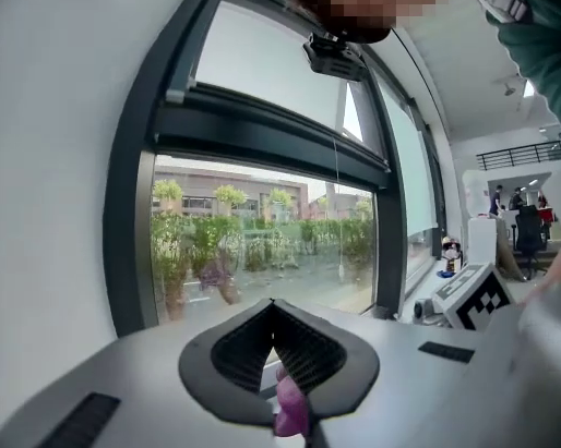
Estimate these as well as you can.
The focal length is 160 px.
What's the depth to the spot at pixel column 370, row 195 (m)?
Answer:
Depth: 0.747 m.
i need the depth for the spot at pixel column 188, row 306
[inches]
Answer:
About 12.8 in.
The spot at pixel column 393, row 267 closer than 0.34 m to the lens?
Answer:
No.
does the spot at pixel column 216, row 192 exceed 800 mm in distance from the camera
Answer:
No.
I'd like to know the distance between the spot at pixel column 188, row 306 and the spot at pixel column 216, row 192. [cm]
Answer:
My estimate is 27.7 cm.
